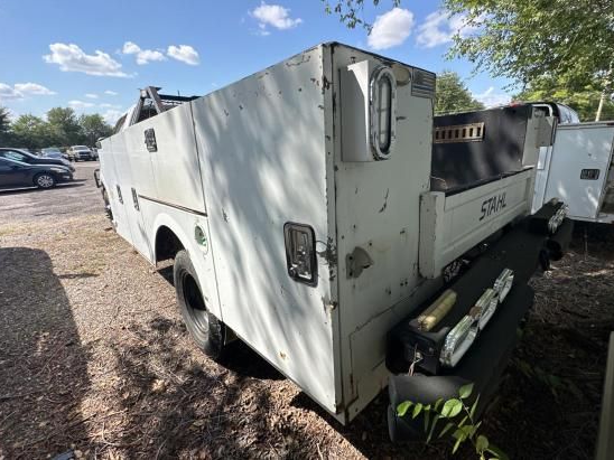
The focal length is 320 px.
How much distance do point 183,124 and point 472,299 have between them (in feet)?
6.24

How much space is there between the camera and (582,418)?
2.00m

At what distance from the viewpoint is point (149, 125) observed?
2.50 meters

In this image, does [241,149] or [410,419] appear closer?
[410,419]

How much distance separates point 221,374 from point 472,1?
7604 millimetres

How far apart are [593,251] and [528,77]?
475cm

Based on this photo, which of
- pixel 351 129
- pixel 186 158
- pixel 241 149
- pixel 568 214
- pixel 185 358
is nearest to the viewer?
pixel 351 129

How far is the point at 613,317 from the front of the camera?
3.02 metres

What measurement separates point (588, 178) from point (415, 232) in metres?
4.90

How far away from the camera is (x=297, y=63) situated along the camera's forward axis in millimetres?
1147

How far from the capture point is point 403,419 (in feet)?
3.89

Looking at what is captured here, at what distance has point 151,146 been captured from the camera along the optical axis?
2541 mm

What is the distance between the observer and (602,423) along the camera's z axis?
1.83 metres

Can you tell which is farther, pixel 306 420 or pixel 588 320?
pixel 588 320

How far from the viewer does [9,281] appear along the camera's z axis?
15.5 ft

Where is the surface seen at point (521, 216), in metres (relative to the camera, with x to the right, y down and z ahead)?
(2.15, -0.14, 3.12)

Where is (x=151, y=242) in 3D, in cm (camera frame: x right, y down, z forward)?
(-153, 12, 325)

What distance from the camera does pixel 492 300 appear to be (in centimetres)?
159

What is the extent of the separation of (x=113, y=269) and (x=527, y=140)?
5.52m

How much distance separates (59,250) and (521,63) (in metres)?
9.93

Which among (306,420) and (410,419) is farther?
(306,420)

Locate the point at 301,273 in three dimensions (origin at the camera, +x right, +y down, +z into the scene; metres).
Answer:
(-0.02, 0.18, 1.34)

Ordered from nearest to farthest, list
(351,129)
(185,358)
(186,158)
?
(351,129) → (186,158) → (185,358)
